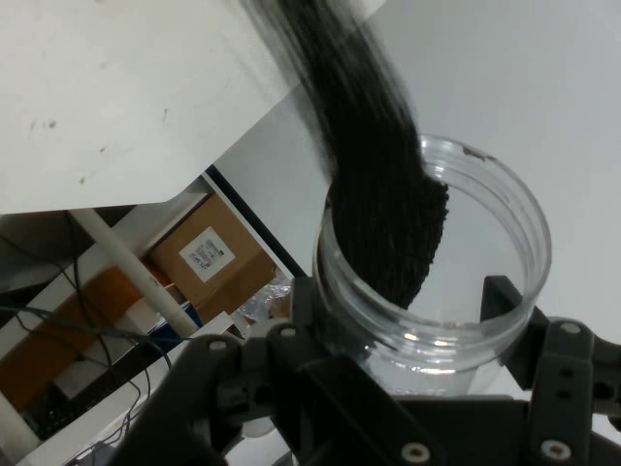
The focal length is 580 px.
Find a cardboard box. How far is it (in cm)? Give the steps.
Position in the image: (212, 257)
Endpoints: (182, 224), (245, 300)
Apparent size = √((245 − 182)² + (300 − 224)²) = 99 px
Physical size ≈ 23.5 cm
Depth = focal length × physical size ÷ apparent size = 580 × 23.5 ÷ 99 = 137.7 cm
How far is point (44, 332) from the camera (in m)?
1.274
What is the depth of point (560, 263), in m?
1.102
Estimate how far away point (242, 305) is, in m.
1.374
